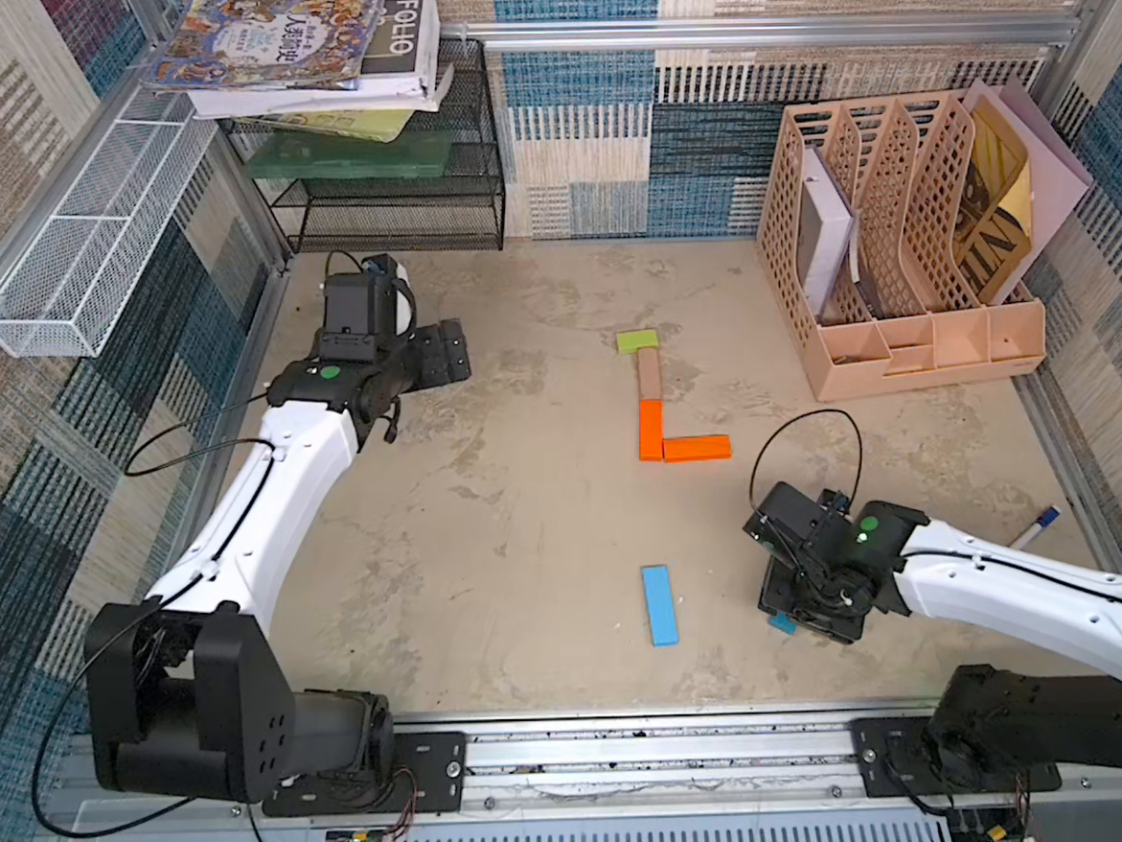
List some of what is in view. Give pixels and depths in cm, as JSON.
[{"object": "white box in organizer", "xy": [824, 220], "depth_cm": 95.9}, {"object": "black wire shelf rack", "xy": [320, 216], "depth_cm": 121.0}, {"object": "yellow black magazine", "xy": [994, 227], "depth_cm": 99.6}]
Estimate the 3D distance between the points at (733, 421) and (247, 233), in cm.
83.2
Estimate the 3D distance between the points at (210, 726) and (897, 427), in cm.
88.4
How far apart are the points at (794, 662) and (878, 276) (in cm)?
59.4
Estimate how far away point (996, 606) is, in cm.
52.2
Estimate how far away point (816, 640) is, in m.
0.833
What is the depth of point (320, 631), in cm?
84.1
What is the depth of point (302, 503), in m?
0.512
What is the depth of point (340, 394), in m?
0.573
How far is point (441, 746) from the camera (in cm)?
76.3
